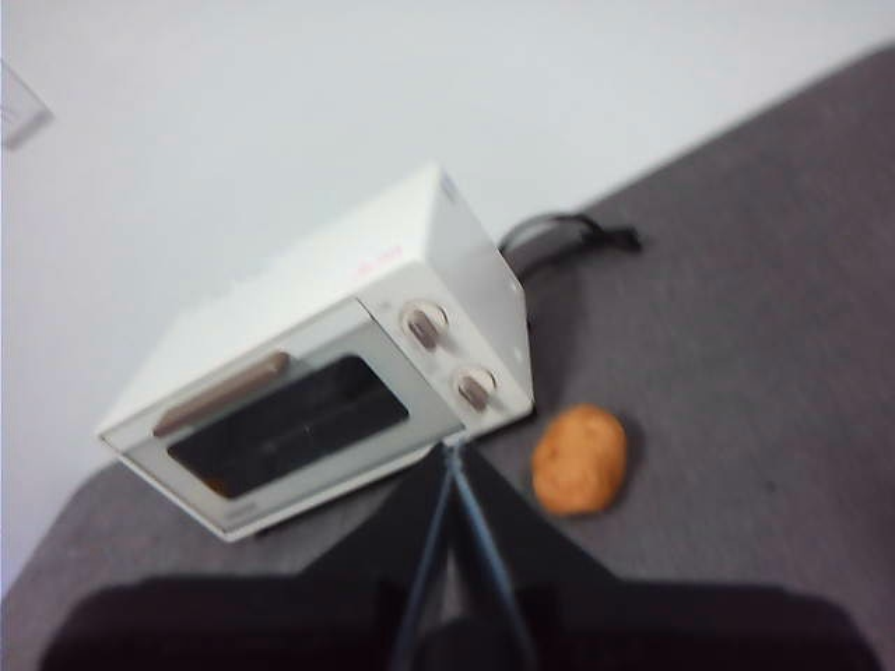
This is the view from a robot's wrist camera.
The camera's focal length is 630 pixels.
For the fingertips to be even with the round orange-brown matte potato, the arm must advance 0.259 meters.
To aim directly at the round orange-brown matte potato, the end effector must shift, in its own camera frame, down.
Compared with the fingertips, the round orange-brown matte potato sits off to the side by 0.084 meters right.
